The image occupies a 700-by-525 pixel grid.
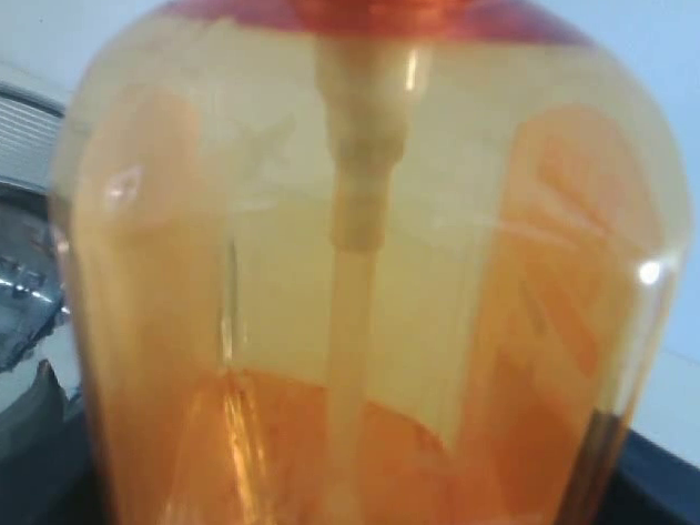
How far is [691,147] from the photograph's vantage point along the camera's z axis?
0.362m

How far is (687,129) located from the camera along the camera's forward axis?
0.355m

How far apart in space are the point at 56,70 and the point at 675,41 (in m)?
0.419

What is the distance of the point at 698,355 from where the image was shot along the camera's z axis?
0.474 metres

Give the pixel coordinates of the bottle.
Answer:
(361, 286)

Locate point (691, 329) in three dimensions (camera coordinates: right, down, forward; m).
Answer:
(0.280, 0.054, 0.457)

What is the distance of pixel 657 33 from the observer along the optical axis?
0.325 metres

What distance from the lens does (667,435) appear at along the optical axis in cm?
37.9

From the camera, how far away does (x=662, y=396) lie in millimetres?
420

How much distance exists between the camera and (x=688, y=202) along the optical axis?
385 mm

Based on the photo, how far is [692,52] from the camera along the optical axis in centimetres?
32.8

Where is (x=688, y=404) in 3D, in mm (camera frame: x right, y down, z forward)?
(256, 107, 424)
